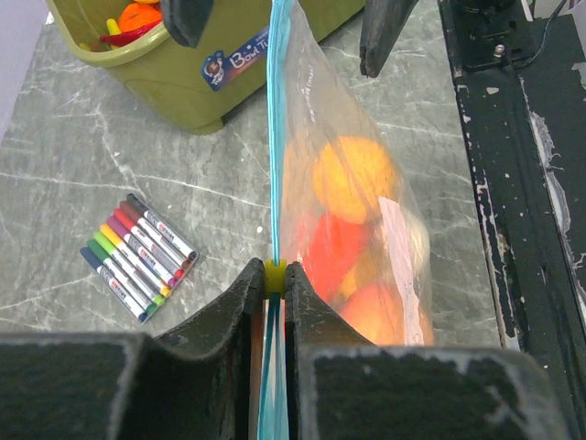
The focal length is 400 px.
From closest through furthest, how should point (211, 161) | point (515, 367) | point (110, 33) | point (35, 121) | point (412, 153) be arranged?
point (515, 367) < point (412, 153) < point (211, 161) < point (110, 33) < point (35, 121)

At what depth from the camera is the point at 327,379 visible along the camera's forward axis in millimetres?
36

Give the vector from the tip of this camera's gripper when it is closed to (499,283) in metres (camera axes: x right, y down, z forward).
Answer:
(0.187, 0.037, 0.194)

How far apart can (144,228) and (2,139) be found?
1.292 feet

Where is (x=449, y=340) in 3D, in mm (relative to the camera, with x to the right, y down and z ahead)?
(135, 104, 339)

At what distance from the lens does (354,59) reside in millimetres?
488

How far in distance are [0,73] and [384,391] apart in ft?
2.844

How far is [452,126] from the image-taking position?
0.413 meters

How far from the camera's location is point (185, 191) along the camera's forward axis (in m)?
0.494

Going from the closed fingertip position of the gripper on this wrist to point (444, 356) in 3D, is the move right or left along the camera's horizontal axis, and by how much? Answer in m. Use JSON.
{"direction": "right", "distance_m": 0.019}

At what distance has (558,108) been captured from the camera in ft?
1.246

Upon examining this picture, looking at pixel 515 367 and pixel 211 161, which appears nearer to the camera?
pixel 515 367

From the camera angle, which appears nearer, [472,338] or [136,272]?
[472,338]

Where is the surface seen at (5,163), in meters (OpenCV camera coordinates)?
(-0.467, -0.091, 0.636)

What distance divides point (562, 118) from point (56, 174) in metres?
0.646

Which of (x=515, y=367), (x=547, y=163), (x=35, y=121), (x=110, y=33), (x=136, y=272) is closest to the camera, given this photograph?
(x=515, y=367)

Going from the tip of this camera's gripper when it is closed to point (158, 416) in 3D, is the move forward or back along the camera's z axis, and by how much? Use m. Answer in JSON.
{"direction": "back", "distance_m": 0.105}

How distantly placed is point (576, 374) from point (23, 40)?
948 millimetres

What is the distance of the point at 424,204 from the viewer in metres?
0.391

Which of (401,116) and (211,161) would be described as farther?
(211,161)

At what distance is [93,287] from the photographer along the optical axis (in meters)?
0.483

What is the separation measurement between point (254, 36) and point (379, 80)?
0.153 meters

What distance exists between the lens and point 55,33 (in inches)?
29.03

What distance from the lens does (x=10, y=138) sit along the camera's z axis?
0.657 m

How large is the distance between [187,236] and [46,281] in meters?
0.210

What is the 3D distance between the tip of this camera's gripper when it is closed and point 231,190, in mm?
334

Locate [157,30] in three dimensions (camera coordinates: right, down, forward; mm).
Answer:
(-123, -172, 358)
